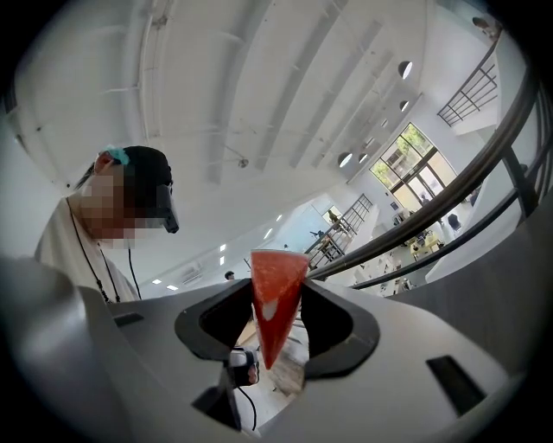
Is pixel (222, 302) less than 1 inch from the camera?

no

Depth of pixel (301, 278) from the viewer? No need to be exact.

9 centimeters

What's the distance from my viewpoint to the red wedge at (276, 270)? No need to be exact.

9 centimeters

